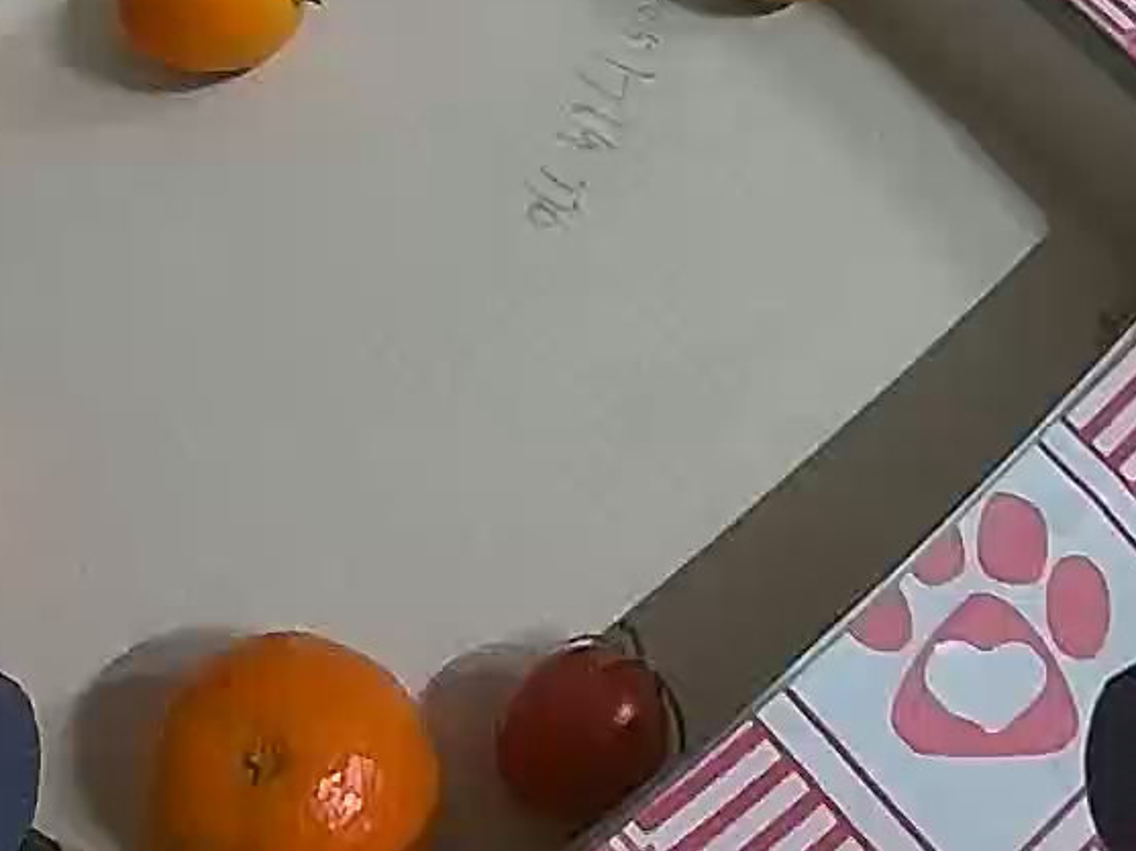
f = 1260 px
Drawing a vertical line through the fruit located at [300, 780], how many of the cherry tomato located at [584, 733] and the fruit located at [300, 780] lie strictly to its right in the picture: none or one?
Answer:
one
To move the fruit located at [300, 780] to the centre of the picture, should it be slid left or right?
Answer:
right
